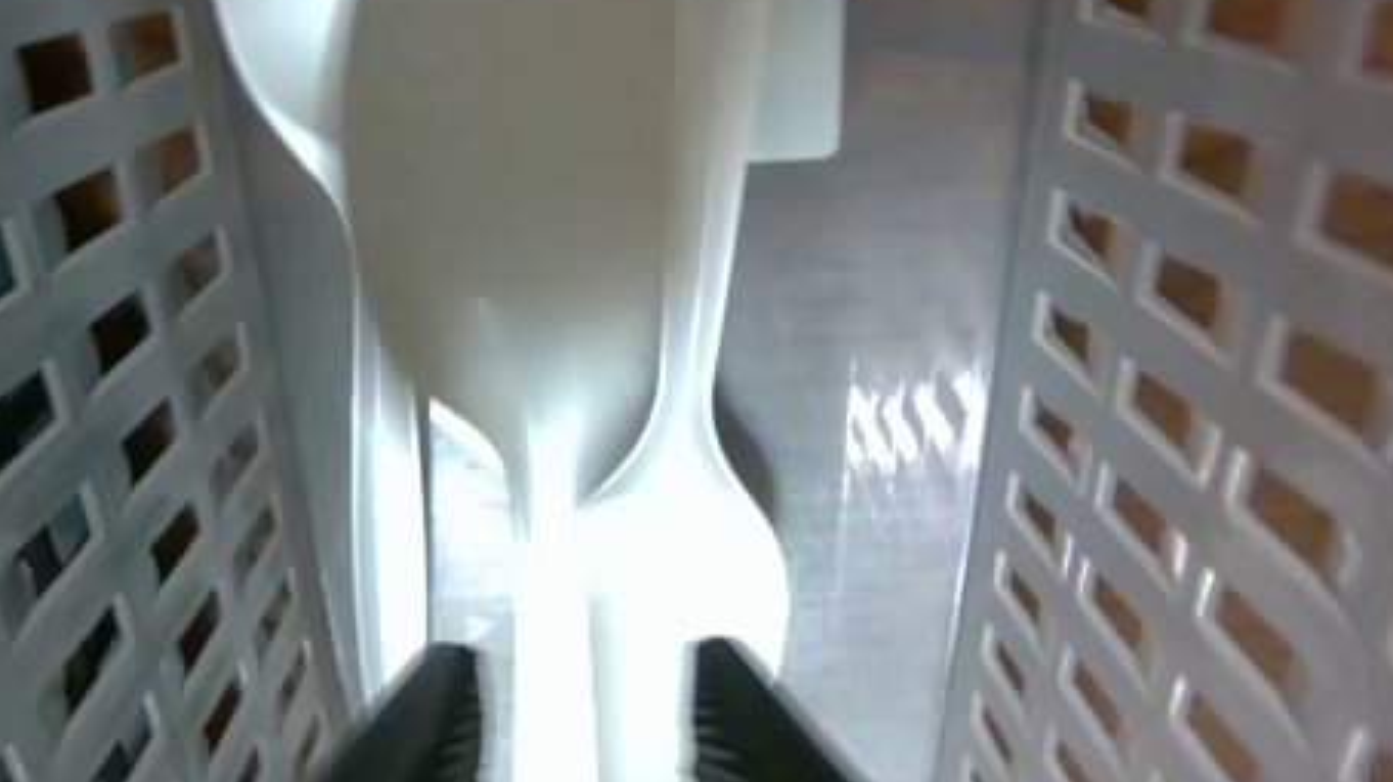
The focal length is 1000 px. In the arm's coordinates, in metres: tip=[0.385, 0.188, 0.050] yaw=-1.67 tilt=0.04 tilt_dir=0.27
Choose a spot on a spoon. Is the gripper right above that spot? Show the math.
Spoon: at (688, 575)
Spot straight below the gripper: (574, 455)
Offset right in the picture ≈ 0.017 m
Offset up in the picture ≈ -0.021 m
Picture right, in the arm's axes = (cos(yaw), sin(yaw)) = (cos(-1.67), sin(-1.67)) = (-0.099, -0.995)
Picture up, in the arm's axes = (-sin(yaw), cos(yaw)) = (0.995, -0.099)
Move = offset right × picture right + offset up × picture up = 0.017 × (-0.099, -0.995) + (-0.021) × (0.995, -0.099) = (-0.023, -0.015) m
Goal = tip + move = (0.385, 0.188) + (-0.023, -0.015) = (0.362, 0.173) m
Distance to move = √((-0.023)² + (-0.015)²) = 0.027 m
Lined up (within 0.02 m)? 0.027 ≥ 0.02, so no
